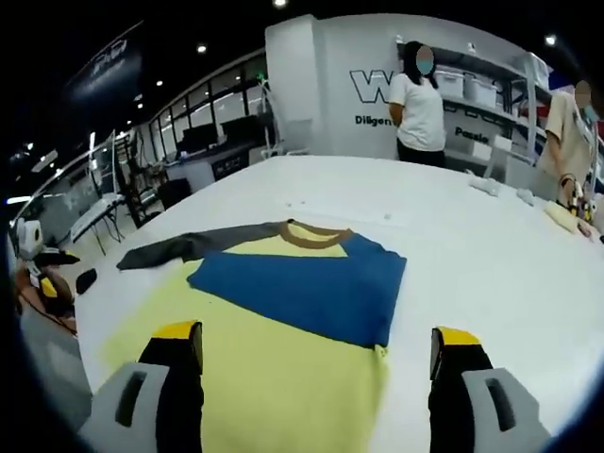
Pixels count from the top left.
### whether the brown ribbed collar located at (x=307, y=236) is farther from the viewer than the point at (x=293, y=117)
No.

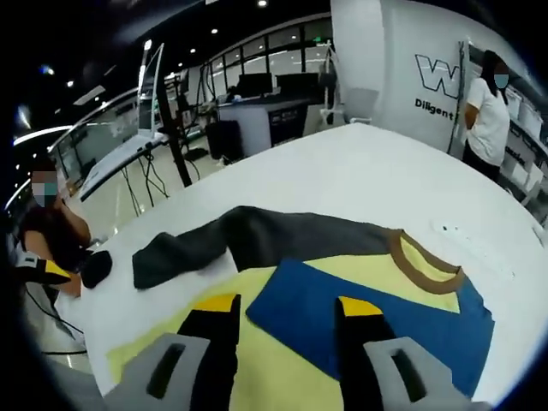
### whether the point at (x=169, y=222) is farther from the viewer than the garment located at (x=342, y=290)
Yes.

